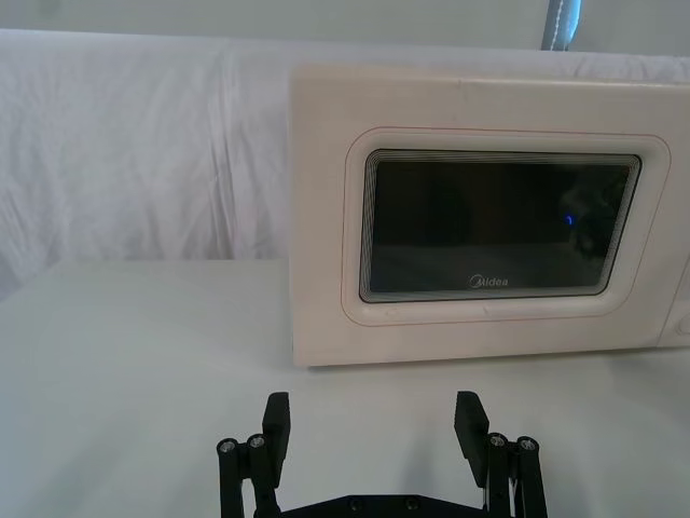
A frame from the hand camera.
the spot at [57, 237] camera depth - 65.5 cm
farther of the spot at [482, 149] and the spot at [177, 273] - the spot at [177, 273]
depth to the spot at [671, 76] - 67.2 cm
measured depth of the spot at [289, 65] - 60.8 cm
